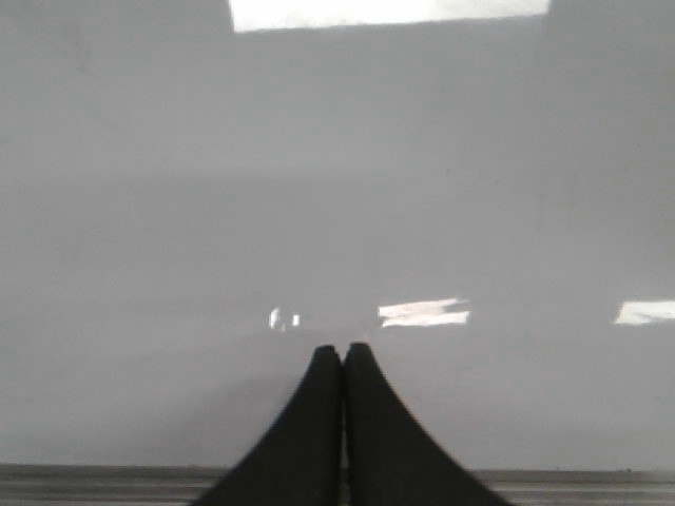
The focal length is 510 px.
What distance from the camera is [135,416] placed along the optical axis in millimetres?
149

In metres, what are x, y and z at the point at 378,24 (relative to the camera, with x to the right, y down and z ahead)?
(0.011, -0.064, 0.154)

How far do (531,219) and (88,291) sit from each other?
0.13 meters

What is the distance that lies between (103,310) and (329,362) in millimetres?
82

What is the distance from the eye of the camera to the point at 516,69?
153mm

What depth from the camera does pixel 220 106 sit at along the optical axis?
15.3 centimetres

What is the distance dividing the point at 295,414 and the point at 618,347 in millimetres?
108

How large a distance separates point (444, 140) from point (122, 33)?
0.10 m

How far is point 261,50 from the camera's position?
153 millimetres

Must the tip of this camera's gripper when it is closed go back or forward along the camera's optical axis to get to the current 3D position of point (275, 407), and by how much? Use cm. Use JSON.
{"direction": "forward", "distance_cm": 3.2}

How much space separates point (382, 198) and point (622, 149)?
0.07 metres

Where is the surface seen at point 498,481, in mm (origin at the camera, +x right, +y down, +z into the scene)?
(43, 66, 144)

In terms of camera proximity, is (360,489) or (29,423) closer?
(360,489)

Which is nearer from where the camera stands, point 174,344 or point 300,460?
point 300,460

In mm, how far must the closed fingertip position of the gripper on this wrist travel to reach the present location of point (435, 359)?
42

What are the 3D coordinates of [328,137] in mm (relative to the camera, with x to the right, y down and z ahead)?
(-4, -31, 152)

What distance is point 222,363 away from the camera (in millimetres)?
150

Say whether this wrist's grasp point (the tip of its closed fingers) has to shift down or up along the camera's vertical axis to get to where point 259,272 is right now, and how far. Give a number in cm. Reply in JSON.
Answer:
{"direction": "up", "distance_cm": 2.3}

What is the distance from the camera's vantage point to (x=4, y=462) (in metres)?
0.14

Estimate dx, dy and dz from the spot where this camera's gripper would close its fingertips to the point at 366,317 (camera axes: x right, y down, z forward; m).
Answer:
(0.007, -0.010, 0.033)

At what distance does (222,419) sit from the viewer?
14.9 cm

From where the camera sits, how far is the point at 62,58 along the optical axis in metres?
0.15

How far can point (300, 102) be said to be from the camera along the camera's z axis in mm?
153

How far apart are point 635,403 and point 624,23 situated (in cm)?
11.0

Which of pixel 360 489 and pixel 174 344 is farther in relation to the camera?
pixel 174 344
